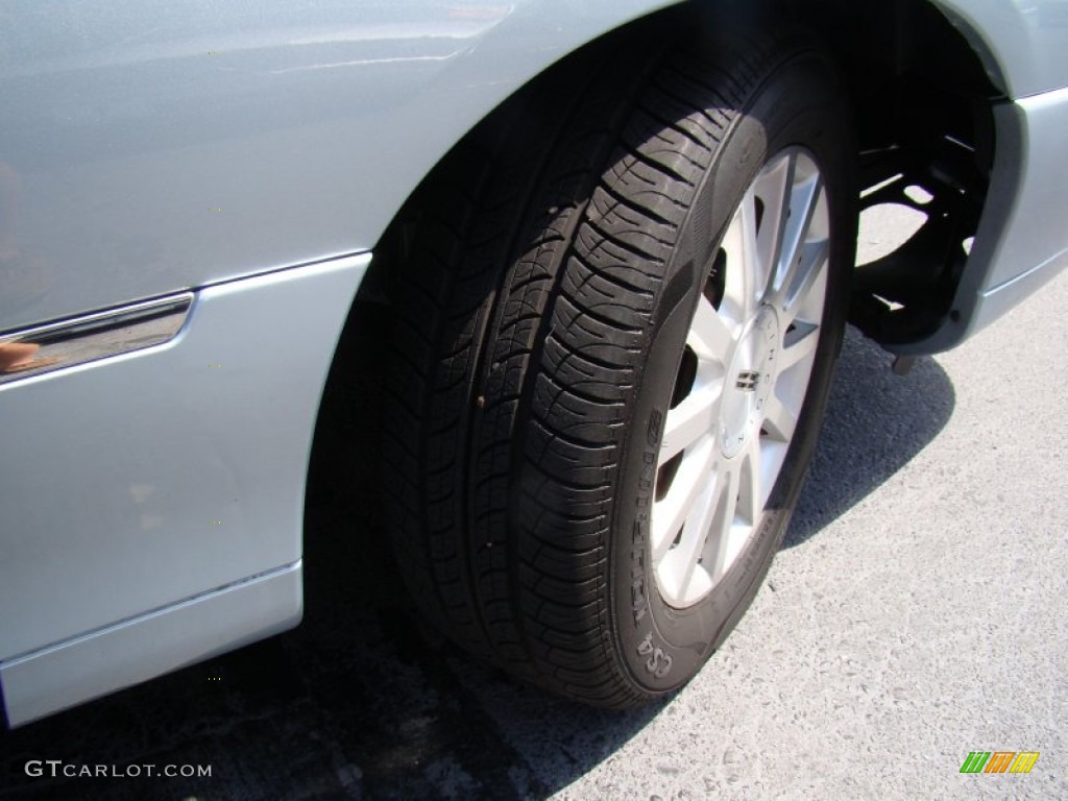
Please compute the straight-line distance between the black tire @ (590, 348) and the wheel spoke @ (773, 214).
0.33 m
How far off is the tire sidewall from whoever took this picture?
1.61 m
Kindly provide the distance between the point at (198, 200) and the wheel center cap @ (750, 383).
0.74 m
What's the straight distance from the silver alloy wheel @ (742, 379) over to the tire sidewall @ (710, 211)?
0.30 m
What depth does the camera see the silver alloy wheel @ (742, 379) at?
1.86 m
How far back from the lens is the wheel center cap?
1.88 m
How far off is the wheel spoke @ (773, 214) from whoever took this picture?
1.79 m
